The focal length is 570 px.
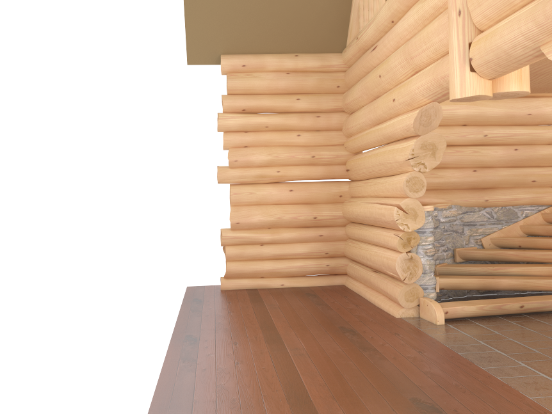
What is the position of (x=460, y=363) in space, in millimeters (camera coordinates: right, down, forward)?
(1807, 1532, 5623)

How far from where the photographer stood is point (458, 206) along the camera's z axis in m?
9.12

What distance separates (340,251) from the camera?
10796 mm

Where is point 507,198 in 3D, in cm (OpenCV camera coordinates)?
(373, -15, 916)

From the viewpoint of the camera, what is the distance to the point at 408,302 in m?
7.74

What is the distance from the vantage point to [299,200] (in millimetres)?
10724

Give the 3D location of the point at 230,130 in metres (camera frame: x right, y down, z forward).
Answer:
(-0.85, -1.42, 10.51)

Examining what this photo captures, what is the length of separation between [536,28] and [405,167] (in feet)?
11.7

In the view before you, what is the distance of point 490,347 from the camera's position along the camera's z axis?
20.2ft

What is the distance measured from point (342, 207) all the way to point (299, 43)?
10.4 feet

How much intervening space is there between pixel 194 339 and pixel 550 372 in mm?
3867

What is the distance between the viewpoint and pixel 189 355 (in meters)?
6.19

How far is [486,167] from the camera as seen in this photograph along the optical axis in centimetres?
916

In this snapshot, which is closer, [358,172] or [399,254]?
[399,254]

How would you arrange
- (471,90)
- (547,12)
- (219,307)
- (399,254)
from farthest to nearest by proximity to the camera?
(219,307), (399,254), (471,90), (547,12)

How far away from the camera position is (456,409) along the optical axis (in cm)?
444

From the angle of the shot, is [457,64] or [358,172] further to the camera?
[358,172]

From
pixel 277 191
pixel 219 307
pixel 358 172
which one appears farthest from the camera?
pixel 277 191

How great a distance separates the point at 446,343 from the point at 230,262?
507 cm

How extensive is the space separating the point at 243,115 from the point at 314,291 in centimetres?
346

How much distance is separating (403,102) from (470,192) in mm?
2614

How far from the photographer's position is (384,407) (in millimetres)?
4508

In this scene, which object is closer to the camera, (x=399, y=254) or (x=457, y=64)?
(x=457, y=64)
